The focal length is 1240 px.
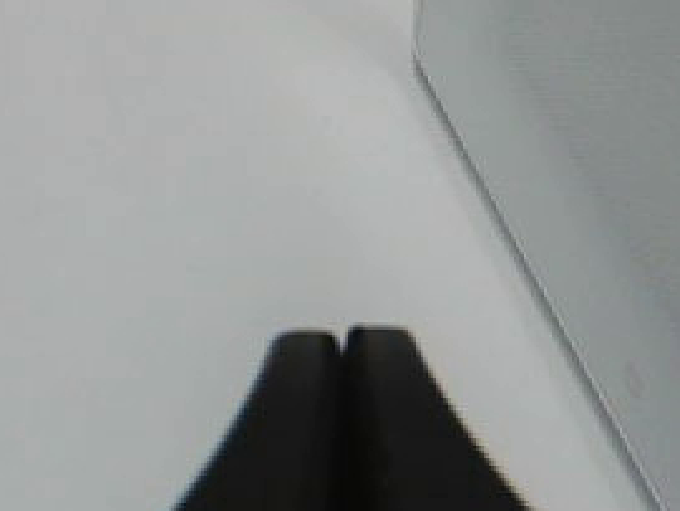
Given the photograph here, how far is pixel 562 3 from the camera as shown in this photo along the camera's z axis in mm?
383

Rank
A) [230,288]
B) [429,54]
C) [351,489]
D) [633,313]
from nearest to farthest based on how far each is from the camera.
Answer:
1. [351,489]
2. [633,313]
3. [230,288]
4. [429,54]

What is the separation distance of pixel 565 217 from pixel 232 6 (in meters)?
0.19

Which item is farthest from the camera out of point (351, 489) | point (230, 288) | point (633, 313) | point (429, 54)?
point (429, 54)

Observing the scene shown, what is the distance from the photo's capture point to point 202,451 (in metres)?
0.42

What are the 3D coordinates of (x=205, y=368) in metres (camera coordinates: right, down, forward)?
(-0.046, 0.038, 0.434)

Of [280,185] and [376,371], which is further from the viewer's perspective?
[280,185]

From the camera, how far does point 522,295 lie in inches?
18.14

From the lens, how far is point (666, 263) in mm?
368

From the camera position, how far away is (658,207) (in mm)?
362

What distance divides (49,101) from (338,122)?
116mm

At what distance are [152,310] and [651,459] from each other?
17.6cm

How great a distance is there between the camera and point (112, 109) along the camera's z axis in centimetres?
49.6

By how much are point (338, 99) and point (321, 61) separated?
22 millimetres

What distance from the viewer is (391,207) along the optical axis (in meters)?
0.48

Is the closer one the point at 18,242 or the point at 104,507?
the point at 104,507

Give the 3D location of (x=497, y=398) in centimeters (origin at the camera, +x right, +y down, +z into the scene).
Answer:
(5.4, 4.9, 43.7)

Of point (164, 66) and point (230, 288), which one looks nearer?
point (230, 288)

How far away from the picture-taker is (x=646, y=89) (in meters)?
0.35

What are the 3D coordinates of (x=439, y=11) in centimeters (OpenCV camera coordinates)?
(3.9, -9.5, 48.0)

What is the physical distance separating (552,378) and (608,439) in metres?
0.03

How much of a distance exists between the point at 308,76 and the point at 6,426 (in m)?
0.19

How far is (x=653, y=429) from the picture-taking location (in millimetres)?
406
